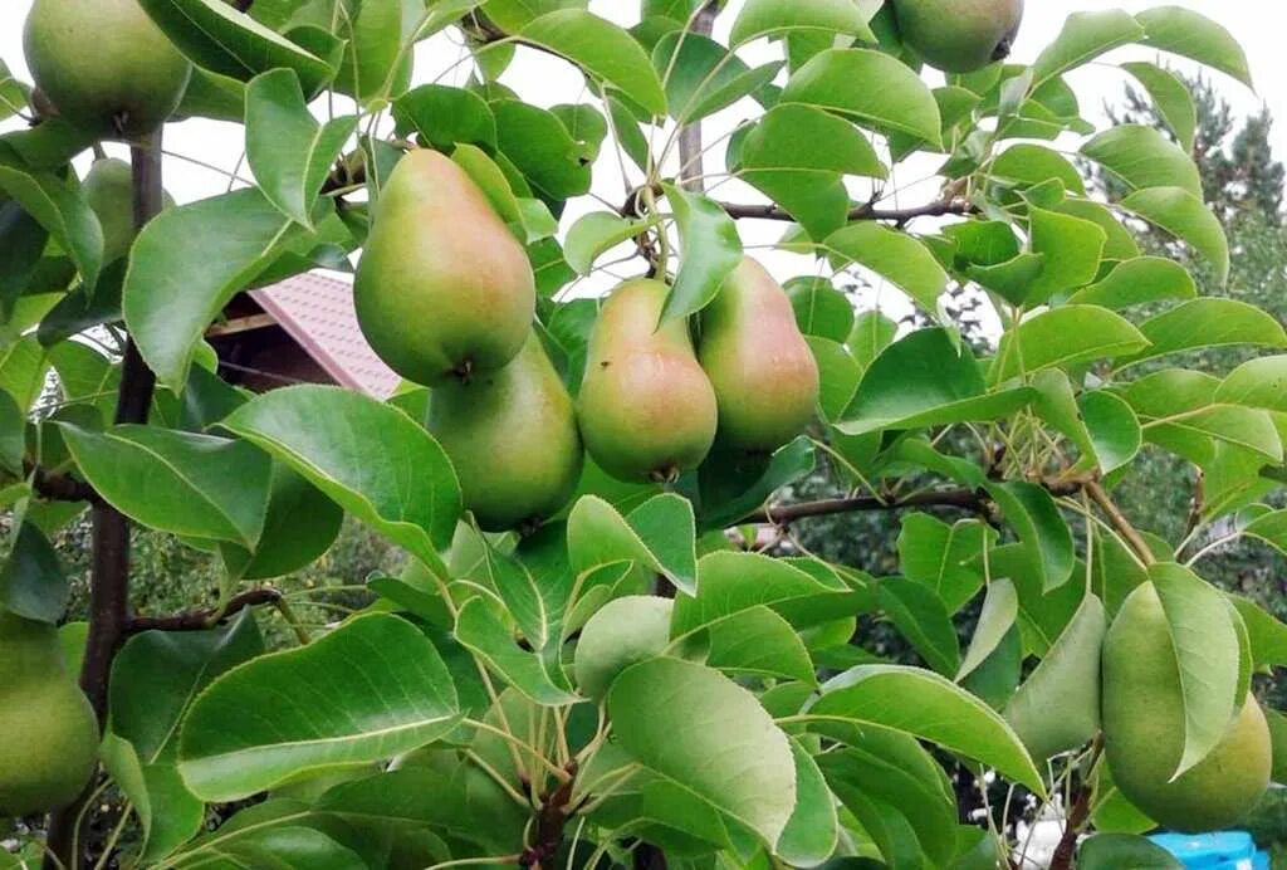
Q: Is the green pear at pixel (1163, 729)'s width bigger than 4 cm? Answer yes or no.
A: Yes
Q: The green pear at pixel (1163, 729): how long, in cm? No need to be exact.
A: I'd say 9 cm.
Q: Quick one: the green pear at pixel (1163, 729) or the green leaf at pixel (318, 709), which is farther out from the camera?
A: The green pear is the farther one.
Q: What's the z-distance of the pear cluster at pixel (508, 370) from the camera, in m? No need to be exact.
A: Somewhere near 0.79 m.
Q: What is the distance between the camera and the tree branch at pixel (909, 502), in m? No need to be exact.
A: I'd estimate 0.96 m.
